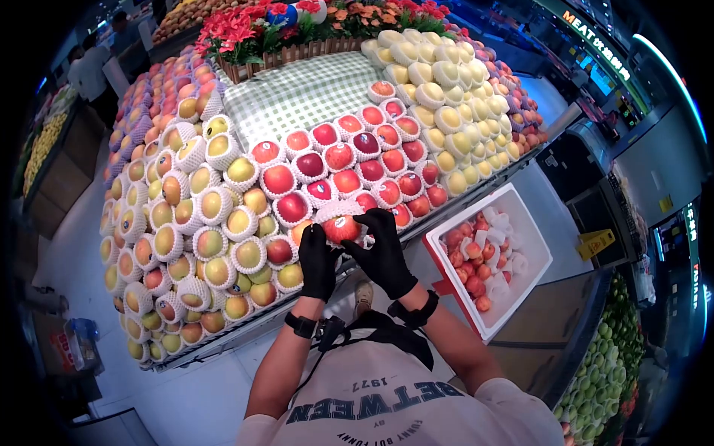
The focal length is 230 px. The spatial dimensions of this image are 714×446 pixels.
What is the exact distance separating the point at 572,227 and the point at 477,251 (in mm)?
2304

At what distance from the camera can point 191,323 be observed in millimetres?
477

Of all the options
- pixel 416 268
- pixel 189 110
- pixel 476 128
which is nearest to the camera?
pixel 189 110

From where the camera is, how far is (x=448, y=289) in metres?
0.772

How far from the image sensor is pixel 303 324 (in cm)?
36.6

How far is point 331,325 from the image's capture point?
0.389 meters

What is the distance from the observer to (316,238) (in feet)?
1.390

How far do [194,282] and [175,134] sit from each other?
388 mm

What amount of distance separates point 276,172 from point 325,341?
401 mm

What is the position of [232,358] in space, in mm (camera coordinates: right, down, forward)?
(-922, 974, 1315)

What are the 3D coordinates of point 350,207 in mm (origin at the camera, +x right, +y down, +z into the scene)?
(-11, -27, 411)

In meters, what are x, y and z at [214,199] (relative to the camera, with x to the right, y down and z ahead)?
(-0.318, -0.055, 0.448)

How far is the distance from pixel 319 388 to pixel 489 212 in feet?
3.436

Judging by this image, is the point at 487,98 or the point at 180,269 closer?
the point at 180,269

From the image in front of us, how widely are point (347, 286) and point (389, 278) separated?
3.628 ft

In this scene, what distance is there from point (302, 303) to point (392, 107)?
64.7 centimetres

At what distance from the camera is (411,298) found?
0.393 metres

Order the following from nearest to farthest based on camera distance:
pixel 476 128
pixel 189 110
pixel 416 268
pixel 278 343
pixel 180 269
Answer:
pixel 278 343 → pixel 180 269 → pixel 189 110 → pixel 476 128 → pixel 416 268

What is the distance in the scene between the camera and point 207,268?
46.0cm

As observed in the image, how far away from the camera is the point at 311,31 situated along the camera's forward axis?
0.587m

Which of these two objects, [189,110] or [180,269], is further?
[189,110]

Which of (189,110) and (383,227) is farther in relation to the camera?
(189,110)

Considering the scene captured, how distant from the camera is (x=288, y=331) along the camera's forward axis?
366mm
